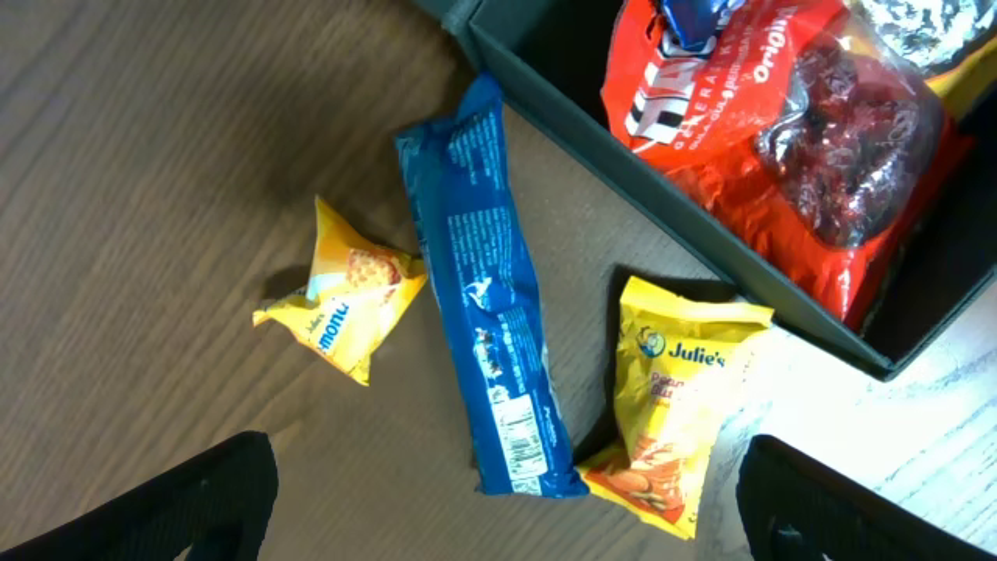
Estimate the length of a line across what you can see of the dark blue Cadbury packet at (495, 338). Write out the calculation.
Actual size ≈ 17.0 cm
Opposite edges: (448, 119), (529, 492)
Apparent size = sqrt((529 - 448)^2 + (492 - 119)^2) = 382 px
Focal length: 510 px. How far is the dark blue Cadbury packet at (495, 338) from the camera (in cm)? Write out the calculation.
Depth = focal length * actual size / apparent size = 510 * 17.0 / 382 = 22.7 cm
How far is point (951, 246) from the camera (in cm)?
17.6
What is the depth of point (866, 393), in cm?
24.1
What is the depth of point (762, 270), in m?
0.165
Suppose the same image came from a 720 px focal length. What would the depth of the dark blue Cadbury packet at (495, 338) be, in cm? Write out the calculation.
Depth = focal length * actual size / apparent size = 720 * 17.0 / 382 = 32.0 cm
